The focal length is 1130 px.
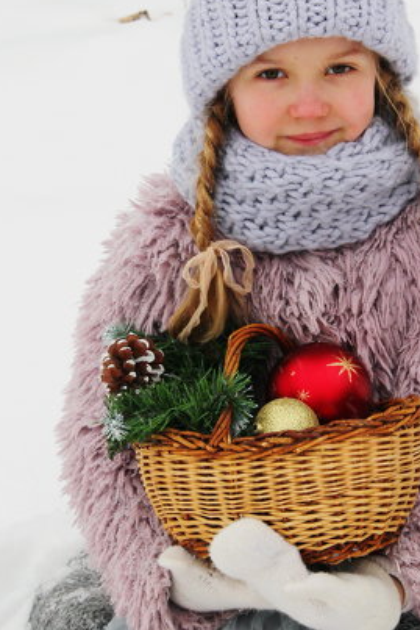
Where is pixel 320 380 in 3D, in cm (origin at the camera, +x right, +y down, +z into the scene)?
(13, 8, 137)

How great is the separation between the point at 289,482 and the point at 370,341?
311mm

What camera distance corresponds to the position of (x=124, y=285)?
1.52 meters

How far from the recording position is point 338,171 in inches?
55.0

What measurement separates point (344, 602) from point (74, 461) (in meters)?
0.44

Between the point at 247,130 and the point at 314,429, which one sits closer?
the point at 314,429

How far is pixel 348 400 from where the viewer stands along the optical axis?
1.37 m

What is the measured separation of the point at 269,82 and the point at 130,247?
0.97 ft

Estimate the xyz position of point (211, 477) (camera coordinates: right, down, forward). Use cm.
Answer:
(0, 18, 126)

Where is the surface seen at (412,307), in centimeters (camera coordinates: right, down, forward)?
(27, -1, 149)

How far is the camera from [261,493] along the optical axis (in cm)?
125

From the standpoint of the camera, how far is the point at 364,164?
1.41 metres

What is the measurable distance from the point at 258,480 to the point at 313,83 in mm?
511

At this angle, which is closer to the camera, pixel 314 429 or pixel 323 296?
pixel 314 429

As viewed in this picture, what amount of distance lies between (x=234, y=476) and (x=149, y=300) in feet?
1.15

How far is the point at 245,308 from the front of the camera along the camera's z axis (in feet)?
4.96

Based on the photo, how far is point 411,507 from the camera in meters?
1.38

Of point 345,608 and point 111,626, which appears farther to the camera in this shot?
point 111,626

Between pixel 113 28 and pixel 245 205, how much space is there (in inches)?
78.9

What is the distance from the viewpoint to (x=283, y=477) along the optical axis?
1234 millimetres

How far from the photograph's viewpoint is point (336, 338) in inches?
58.8
